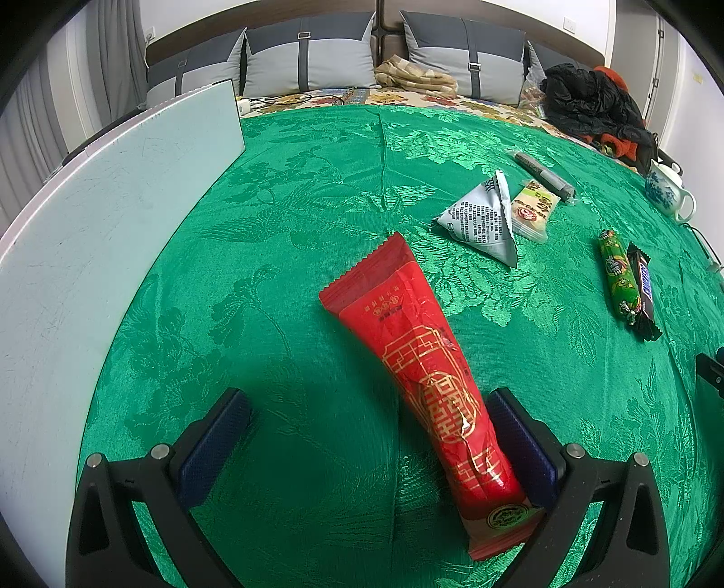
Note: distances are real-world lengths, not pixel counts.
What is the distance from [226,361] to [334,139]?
0.28 metres

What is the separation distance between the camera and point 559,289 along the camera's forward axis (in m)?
0.15

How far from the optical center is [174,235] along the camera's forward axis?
188 millimetres

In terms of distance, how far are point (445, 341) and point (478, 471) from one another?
45 mm

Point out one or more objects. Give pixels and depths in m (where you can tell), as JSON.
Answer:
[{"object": "long red packet", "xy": [425, 370], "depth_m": 0.087}, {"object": "pale yellow snack pack", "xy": [533, 208], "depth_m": 0.176}, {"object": "pale board", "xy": [104, 198]}, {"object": "grey-white triangular pouch", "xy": [479, 221], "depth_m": 0.153}, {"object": "dark thin stick packet", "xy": [545, 174], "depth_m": 0.232}]

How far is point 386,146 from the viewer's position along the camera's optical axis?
0.27 m

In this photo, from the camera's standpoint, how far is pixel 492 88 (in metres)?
0.83

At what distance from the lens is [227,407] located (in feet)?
0.30

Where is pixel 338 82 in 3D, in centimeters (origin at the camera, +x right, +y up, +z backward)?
(-10.8, 91.4, -83.8)

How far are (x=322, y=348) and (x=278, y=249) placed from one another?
3.09 inches

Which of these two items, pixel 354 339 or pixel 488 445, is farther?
pixel 354 339

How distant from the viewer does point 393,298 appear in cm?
10.2

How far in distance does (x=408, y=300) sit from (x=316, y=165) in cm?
20.9

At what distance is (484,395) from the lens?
0.373 ft

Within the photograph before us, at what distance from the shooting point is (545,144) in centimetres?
33.6

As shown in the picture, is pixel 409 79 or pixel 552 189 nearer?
pixel 552 189

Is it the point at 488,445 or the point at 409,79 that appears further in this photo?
the point at 409,79

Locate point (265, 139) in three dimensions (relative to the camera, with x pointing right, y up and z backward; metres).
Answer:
(-0.134, 0.231, -0.306)
